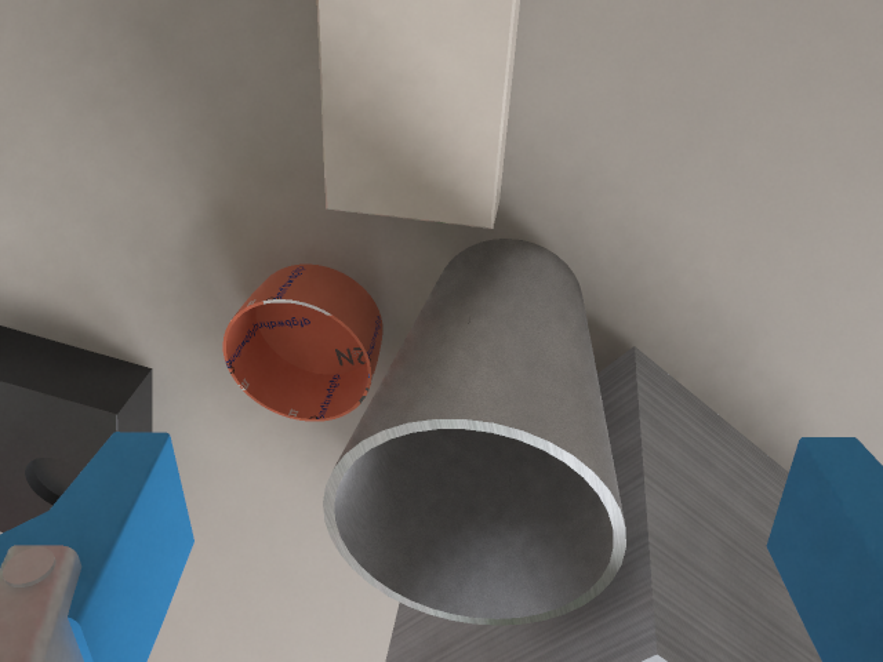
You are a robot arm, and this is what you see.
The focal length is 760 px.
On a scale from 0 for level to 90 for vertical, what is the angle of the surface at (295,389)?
86 degrees
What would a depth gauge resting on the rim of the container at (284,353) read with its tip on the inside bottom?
0.025 m
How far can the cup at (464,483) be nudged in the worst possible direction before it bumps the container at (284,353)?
0.017 m
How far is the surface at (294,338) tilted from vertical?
90 degrees
